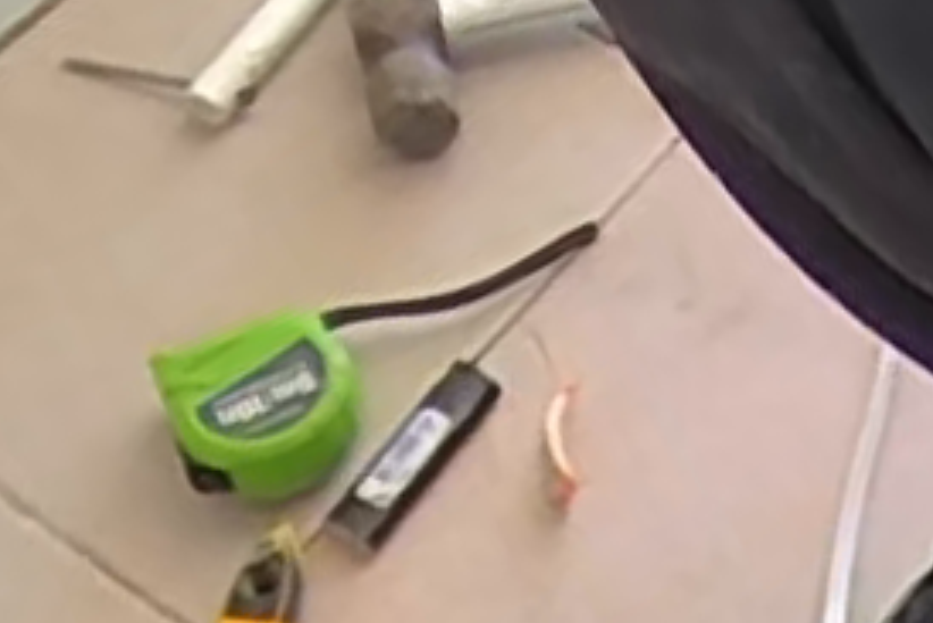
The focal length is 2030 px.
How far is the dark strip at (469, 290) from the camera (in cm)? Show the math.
Opposite edges: (323, 327), (598, 235)
True size ≈ 11.1 cm
Size in the image = √((598 - 323)² + (327 - 235)²) = 290 px
Distance = focal length × true size / size in the image = 2030 × 11.1 / 290 = 77.7 cm
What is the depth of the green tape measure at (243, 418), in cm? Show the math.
Opposite edges: (174, 441), (359, 380)
True size ≈ 7.0 cm
Size in the image = √((359 - 174)² + (441 - 380)²) = 195 px
Distance = focal length × true size / size in the image = 2030 × 7.0 / 195 = 72.9 cm
